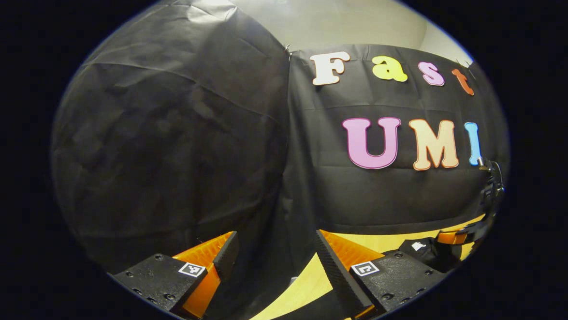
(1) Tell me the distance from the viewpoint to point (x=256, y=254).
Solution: About 21.5 in
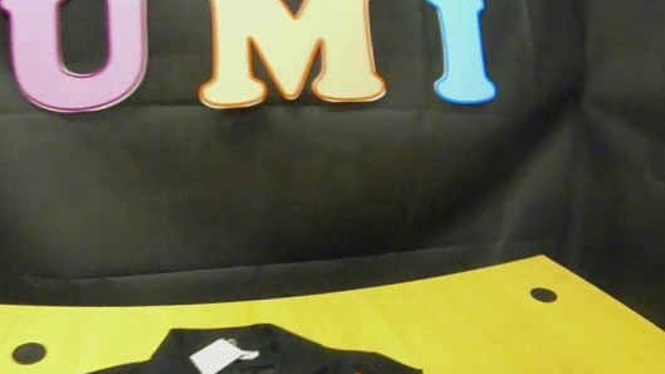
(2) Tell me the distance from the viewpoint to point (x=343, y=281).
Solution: About 32.6 in
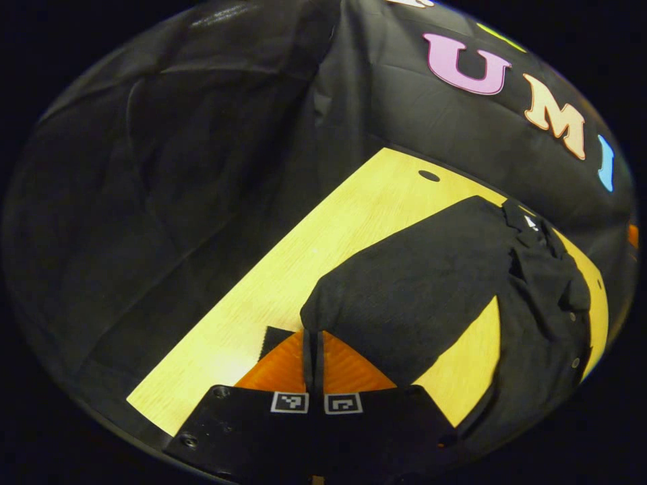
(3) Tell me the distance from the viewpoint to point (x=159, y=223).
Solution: About 10.1 in
